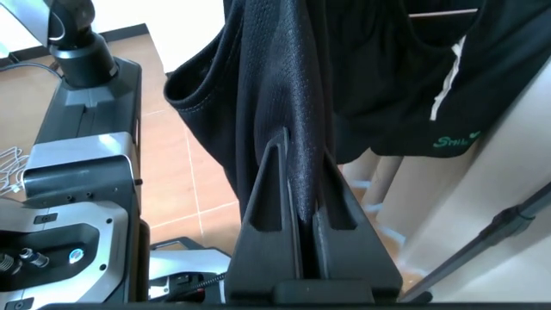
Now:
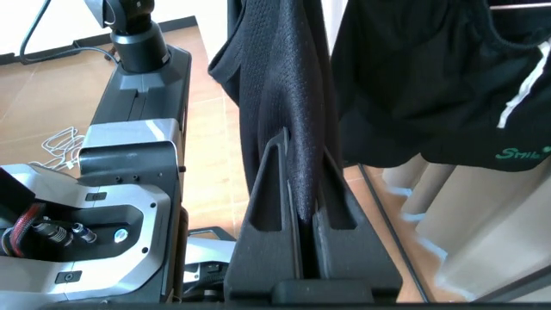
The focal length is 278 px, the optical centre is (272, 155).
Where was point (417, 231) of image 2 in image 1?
[377, 219]
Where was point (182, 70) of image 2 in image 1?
[132, 82]
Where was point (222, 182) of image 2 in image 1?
[186, 192]
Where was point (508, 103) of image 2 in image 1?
[436, 98]
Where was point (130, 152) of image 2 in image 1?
[81, 170]
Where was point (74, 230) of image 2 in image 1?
[22, 256]
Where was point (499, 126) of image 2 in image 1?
[432, 118]
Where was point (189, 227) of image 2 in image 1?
[153, 240]
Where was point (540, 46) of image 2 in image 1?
[453, 47]
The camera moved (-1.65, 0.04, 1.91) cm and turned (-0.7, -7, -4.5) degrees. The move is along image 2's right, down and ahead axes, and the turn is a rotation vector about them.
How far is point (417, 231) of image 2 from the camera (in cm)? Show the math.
Match in image 1: (377, 219)
Lens distortion: small
Without the rotation = (377, 219) rotated by (0.7, 7, 4.5) degrees = (412, 229)
Shift in x = 412 - 417 = -5 px, too small to triangulate
Estimated depth ≈ 112.8 cm
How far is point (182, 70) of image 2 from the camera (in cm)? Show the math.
Match in image 1: (132, 82)
Lens distortion: small
Without the rotation = (132, 82) rotated by (0.7, 7, 4.5) degrees = (178, 73)
Shift in x = 178 - 182 = -4 px, too small to triangulate
Estimated depth ≈ 51.5 cm
